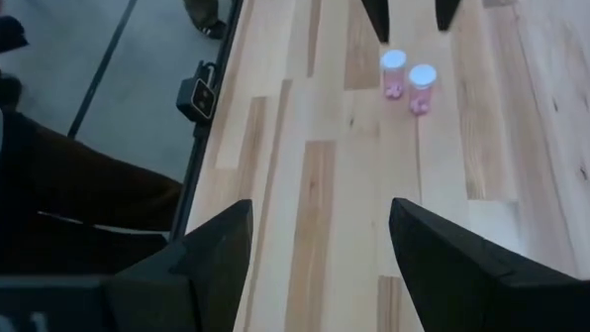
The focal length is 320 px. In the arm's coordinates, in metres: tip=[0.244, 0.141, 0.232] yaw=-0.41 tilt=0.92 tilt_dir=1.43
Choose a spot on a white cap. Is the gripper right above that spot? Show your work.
White cap: at (422, 76)
Spot straight below the gripper: (383, 294)
Gap right in the picture ≈ 0.069 m
Gap up in the picture ≈ 0.196 m
Picture right, in the arm's axes = (cos(yaw), sin(yaw)) = (cos(-0.41), sin(-0.41)) = (0.917, -0.399)
Picture up, in the arm's axes = (-sin(yaw), cos(yaw)) = (0.399, 0.917)
Move = gap right · picture right + gap up · picture up = 0.069 · (0.917, -0.399) + 0.196 · (0.399, 0.917) = (0.141, 0.152) m
Target = tip + move = (0.244, 0.141) + (0.141, 0.152) = (0.385, 0.293) m
Distance to move = √(0.141² + 0.152²) = 0.207 m
Lined up (within 0.02 m)? 0.207 ≥ 0.02, so no
